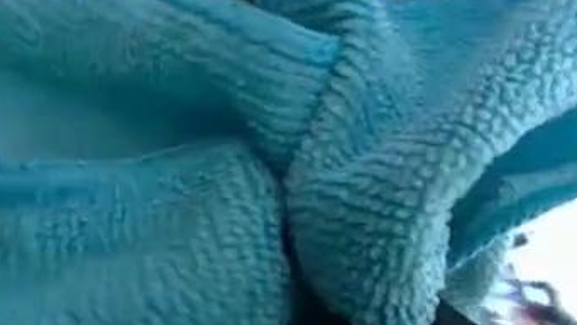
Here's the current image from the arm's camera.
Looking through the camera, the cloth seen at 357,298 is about 7.7 centimeters away.
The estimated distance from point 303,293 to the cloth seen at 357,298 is 1.1 centimeters.
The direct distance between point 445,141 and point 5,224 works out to 7.3 centimeters.
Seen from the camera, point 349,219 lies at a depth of 8.0 centimeters.
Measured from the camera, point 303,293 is 8.5 centimeters away.
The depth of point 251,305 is 8.1 centimeters.
